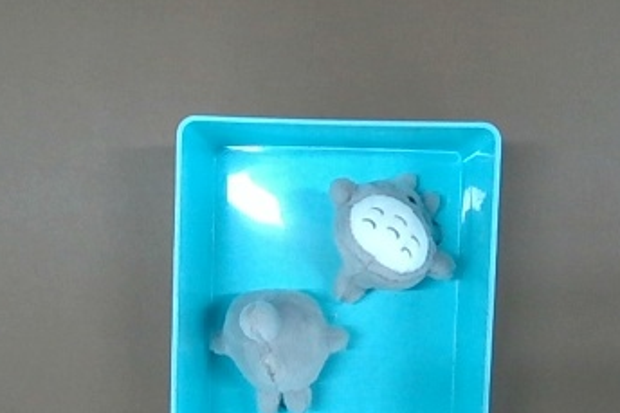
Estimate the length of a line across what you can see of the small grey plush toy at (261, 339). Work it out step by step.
Actual size ~ 8.8 cm
Endpoints: (228, 319), (318, 375)
Apparent size = sqrt((318 - 228)**2 + (375 - 319)**2) = 106 px
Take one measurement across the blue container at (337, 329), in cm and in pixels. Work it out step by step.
Actual size ~ 24.4 cm
Endpoints: (174, 325), (491, 334)
Apparent size = sqrt((491 - 174)**2 + (334 - 325)**2) = 317 px
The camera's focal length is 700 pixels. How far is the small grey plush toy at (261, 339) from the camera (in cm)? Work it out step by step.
Depth = focal length * actual size / apparent size = 700 * 8.8 / 106 = 58.1 cm
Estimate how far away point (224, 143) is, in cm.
59.8
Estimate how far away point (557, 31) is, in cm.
60.6
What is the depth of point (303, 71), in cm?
61.5
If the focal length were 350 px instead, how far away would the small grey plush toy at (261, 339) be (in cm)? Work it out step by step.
Depth = focal length * actual size / apparent size = 350 * 8.8 / 106 = 29.1 cm
